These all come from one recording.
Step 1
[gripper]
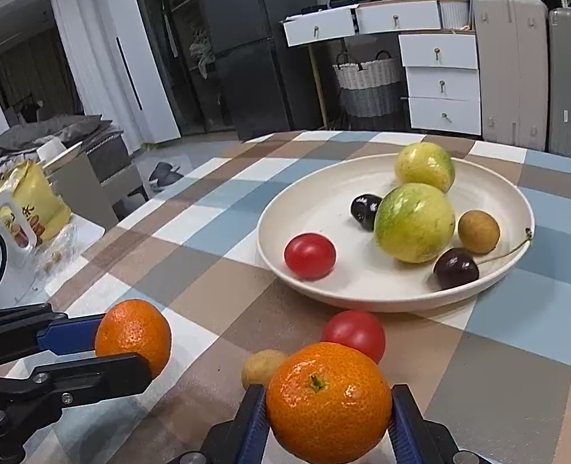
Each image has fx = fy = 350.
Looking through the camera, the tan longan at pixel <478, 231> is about 194 mm away.
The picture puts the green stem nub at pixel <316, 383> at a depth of 95 mm.
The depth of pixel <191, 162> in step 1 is 2395 mm.
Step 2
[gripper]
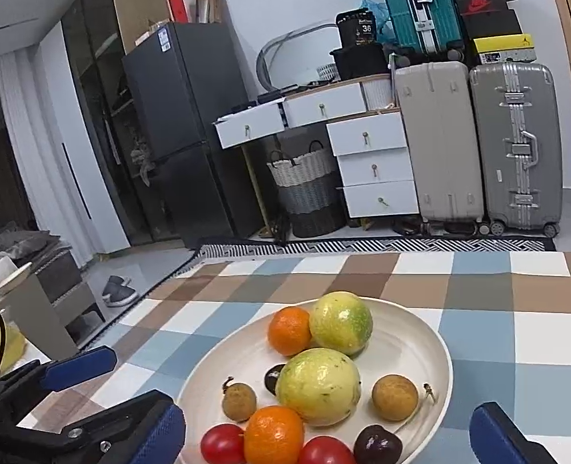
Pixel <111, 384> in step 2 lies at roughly 328 mm from the camera.
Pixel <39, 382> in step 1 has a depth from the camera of 103 mm.
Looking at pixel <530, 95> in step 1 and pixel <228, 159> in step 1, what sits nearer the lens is pixel <228, 159> in step 1.
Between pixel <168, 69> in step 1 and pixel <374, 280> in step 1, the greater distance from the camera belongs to pixel <168, 69> in step 1.
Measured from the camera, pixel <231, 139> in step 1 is 2549 mm away.
